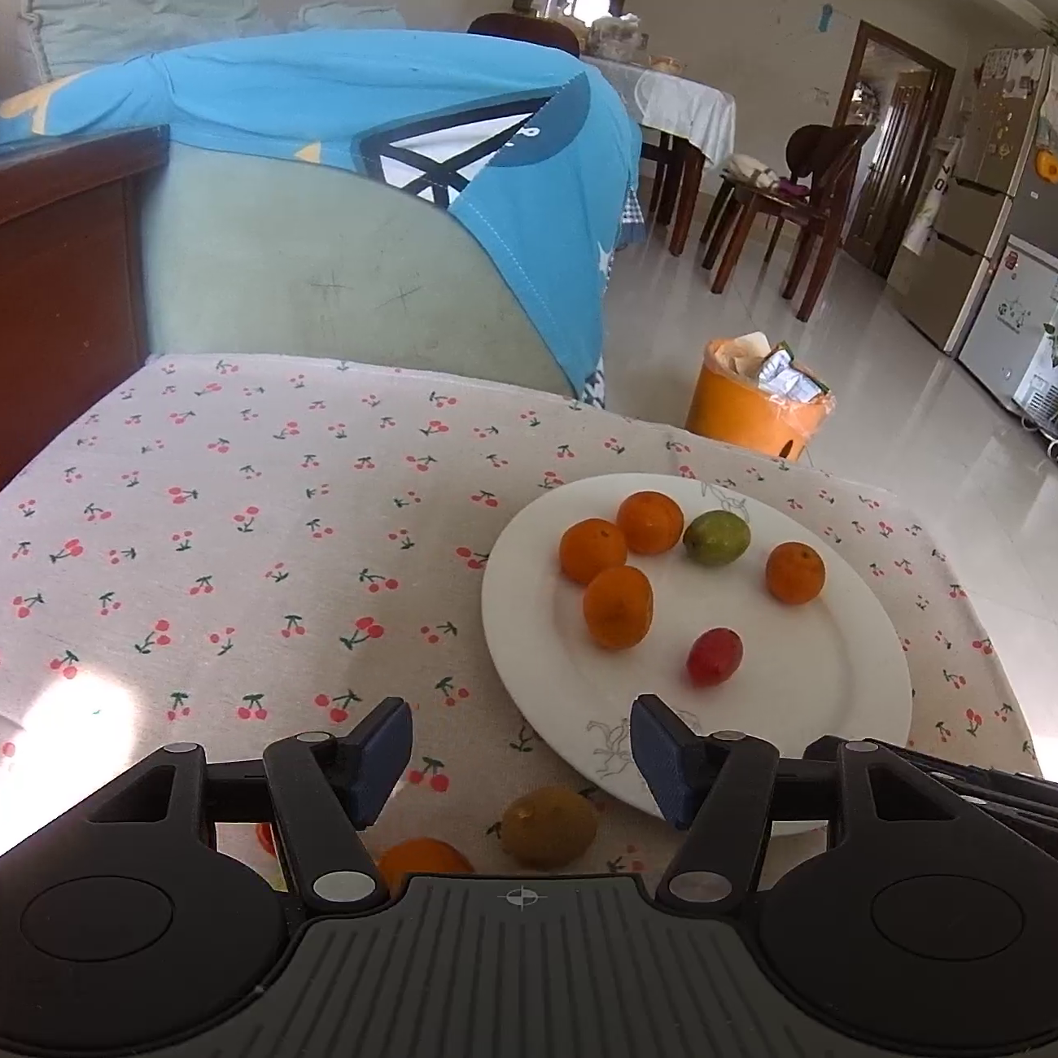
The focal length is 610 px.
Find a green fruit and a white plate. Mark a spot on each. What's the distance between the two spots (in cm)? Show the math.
Green fruit: pixel (715, 538), depth ≈ 28.4 cm
White plate: pixel (824, 666), depth ≈ 25.9 cm
Offset in the image plane ≈ 7.8 cm
Depth offset = 28.4 - 25.9 = 2.5 cm
Total distance = √(offset in the image plane² + depth offset²) = √(7.8² + 2.5²) = 8.2 cm
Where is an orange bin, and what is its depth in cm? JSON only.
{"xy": [728, 405], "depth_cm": 75.8}
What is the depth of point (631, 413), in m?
1.119
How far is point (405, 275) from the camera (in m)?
0.338
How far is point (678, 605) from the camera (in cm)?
27.4
